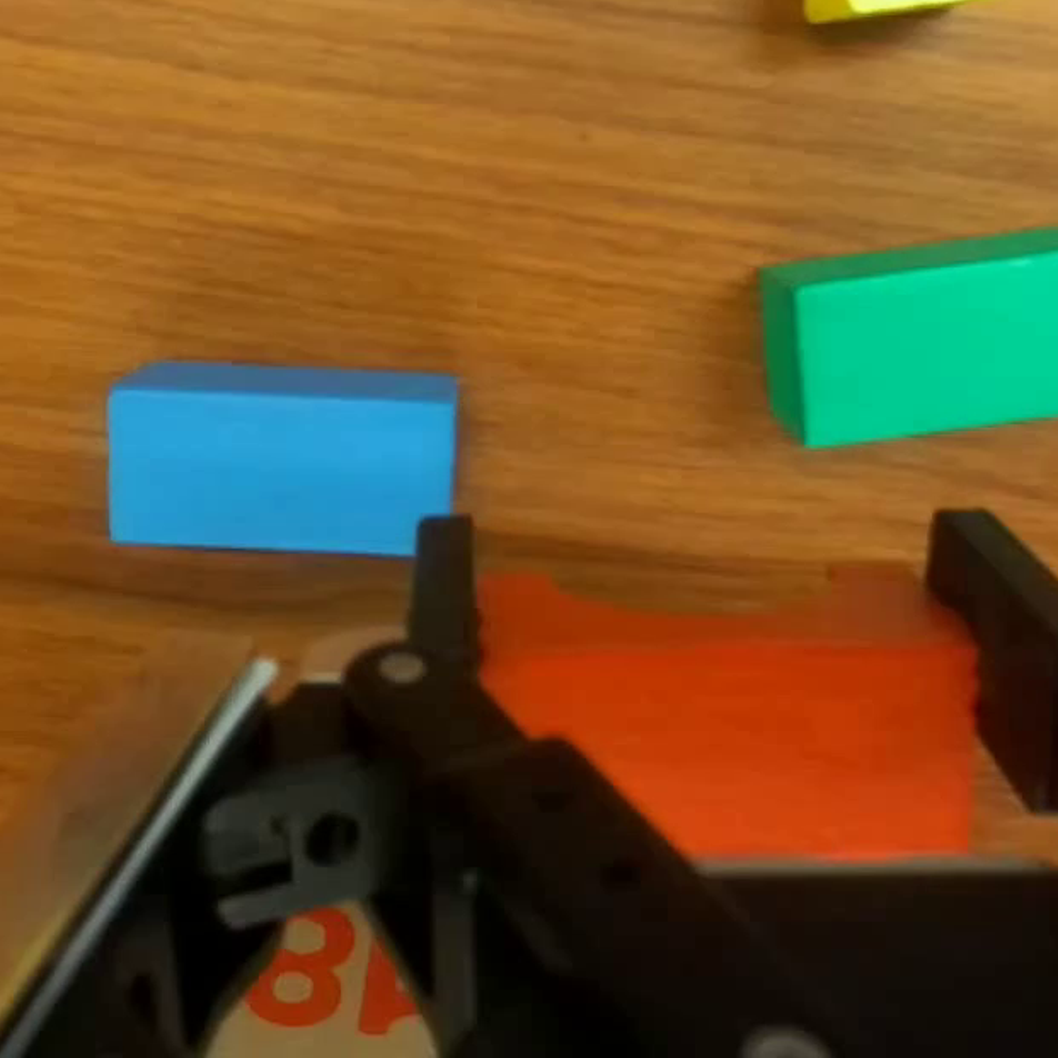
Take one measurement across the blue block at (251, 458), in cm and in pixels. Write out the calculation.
Real size ≈ 6.0 cm
Endpoints: (108, 453), (455, 466)
Size in the image = sqrt((455 - 108)^2 + (466 - 453)^2) = 347 px
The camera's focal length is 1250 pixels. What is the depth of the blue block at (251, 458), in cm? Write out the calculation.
Depth = focal length * real size / size in the image = 1250 * 6.0 / 347 = 21.6 cm
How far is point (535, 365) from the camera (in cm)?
24.4
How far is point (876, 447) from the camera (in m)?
0.248
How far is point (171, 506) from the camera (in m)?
0.218
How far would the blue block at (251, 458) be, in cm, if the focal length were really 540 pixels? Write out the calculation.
Depth = focal length * real size / size in the image = 540 * 6.0 / 347 = 9.3 cm
